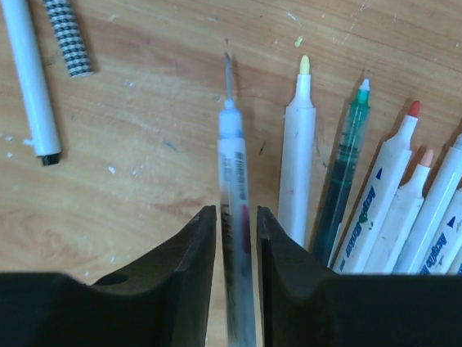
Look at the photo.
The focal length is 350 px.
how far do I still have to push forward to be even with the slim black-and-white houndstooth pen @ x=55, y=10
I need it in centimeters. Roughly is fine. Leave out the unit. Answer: 6
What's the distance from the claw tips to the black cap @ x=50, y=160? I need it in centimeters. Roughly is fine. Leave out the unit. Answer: 9
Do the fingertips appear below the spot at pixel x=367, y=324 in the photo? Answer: No.
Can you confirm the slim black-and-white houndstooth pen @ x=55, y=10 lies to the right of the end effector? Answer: No.
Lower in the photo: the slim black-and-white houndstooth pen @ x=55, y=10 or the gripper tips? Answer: The gripper tips.
